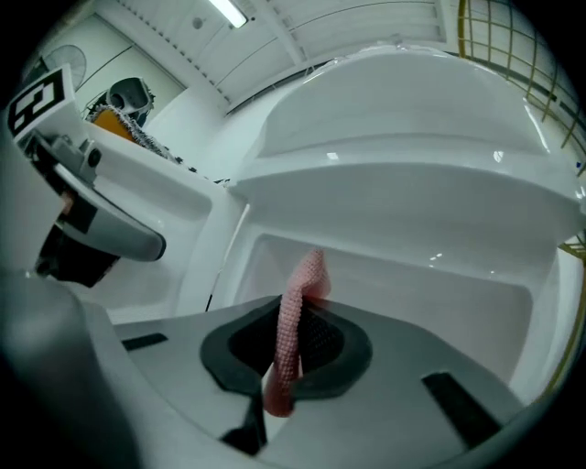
Input: Is the spot at (x=280, y=271) nearer to the camera than the spot at (x=363, y=308), or the other way round?
Output: spot at (x=280, y=271)
Input: Locate the pink cloth and estimate the distance from the camera (centimeters). Don't guess: give "missing" if it isn't shown.
Output: (x=296, y=308), 8.3 cm
Input: Work out which of the spot at (x=307, y=227) and the spot at (x=291, y=331) is closer to the camera.
Output: spot at (x=291, y=331)
